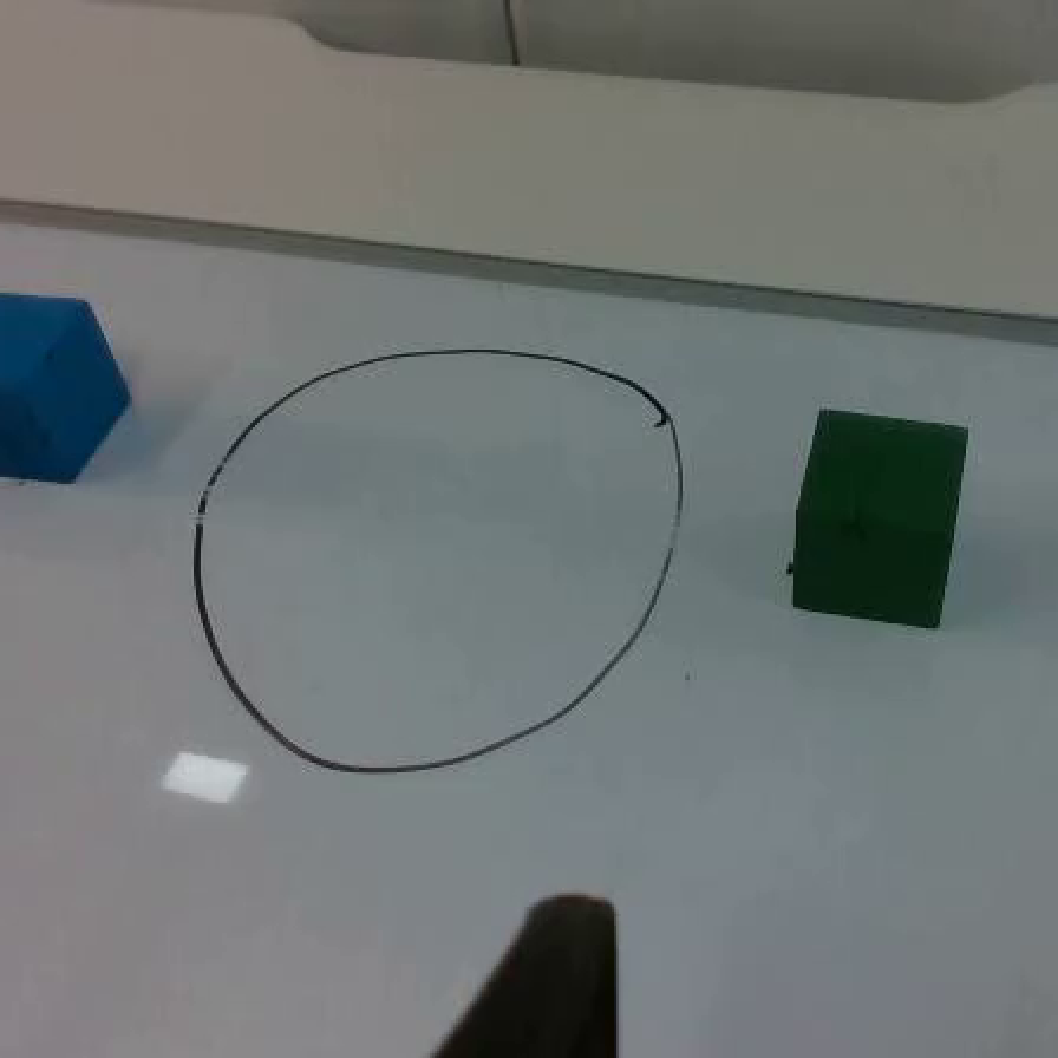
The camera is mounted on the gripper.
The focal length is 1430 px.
**What gripper opening do I need for the green cube at column 874, row 518? Measure in centimetres. A rough figure will do.**
5 centimetres

**How far is the blue cube at column 20, row 386 from where the picture was taken? Measure in centimetres. A rough figure will do.**
51 centimetres

